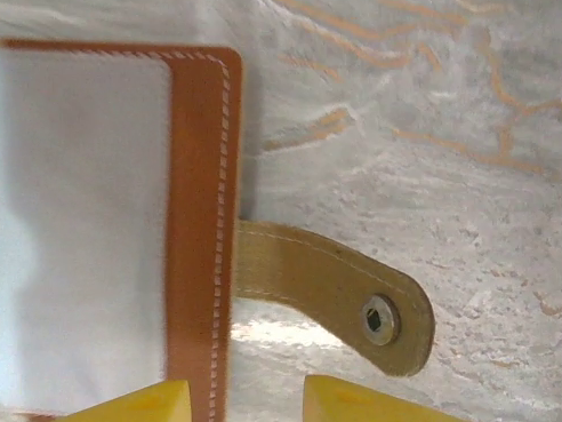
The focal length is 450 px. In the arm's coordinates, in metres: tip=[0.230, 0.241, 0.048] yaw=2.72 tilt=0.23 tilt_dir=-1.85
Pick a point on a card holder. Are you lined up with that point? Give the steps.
Card holder: at (219, 257)
Where the gripper would land: (250, 322)
Error right in the image ≈ -0.007 m
Error up in the image ≈ 0.023 m
Image right, in the arm's axes = (cos(yaw), sin(yaw)) = (cos(2.72), sin(2.72)) = (-0.912, 0.409)
Image up, in the arm's axes = (-sin(yaw), cos(yaw)) = (-0.409, -0.912)
Move = error right × image right + error up × image up = -0.007 × (-0.912, 0.409) + 0.023 × (-0.409, -0.912) = (-0.003, -0.024) m
Goal = tip + move = (0.230, 0.241) + (-0.003, -0.024) = (0.227, 0.217) m
Distance to move = √((-0.003)² + (-0.024)²) = 0.024 m
Lined up (within 0.02 m)? 0.024 ≥ 0.02, so no
